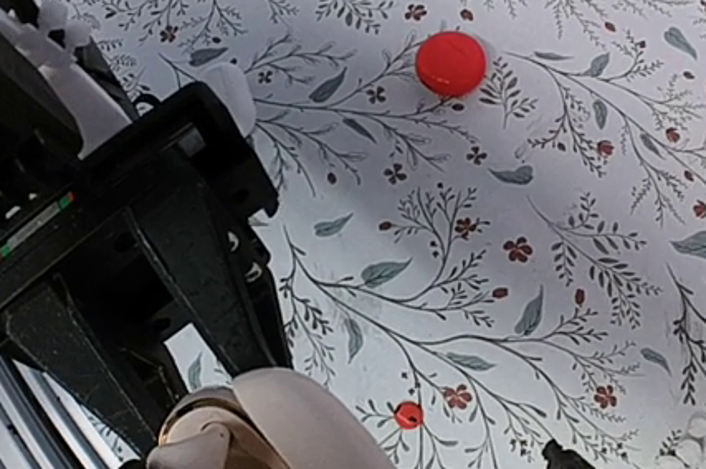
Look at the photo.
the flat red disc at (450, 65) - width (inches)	2.0
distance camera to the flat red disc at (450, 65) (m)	0.367
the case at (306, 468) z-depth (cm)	9.6
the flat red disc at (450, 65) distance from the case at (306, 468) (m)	0.316
